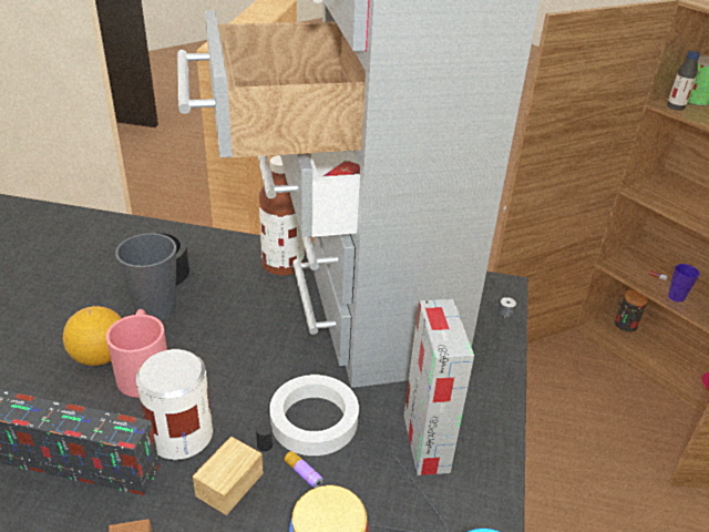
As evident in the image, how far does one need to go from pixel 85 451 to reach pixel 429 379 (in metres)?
0.370

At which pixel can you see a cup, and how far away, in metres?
(150, 279), 0.926 metres

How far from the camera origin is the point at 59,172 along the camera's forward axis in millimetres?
2463

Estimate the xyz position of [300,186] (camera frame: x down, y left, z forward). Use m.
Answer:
(-0.085, 0.058, 0.738)

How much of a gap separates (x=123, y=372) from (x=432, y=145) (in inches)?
18.28

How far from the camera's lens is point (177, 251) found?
1.083 metres

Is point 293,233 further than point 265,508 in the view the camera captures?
Yes

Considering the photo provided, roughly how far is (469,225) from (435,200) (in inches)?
2.26

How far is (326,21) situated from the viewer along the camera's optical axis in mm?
843

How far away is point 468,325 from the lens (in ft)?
2.861

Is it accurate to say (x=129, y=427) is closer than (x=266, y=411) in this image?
Yes

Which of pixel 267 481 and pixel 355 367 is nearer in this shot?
pixel 267 481

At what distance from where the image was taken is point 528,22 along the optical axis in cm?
64.8

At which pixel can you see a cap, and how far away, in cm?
[264, 437], 79.2 cm

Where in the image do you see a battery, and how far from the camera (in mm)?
(304, 469), 773 mm

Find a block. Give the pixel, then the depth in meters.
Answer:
(228, 474), 0.735 meters

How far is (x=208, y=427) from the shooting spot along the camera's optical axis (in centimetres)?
79.9

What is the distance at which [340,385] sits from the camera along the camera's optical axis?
0.865 meters

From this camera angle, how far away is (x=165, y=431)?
0.759m

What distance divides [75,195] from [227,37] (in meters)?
1.906

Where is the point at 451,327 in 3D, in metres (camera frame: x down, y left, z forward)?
(0.064, -0.101, 0.714)
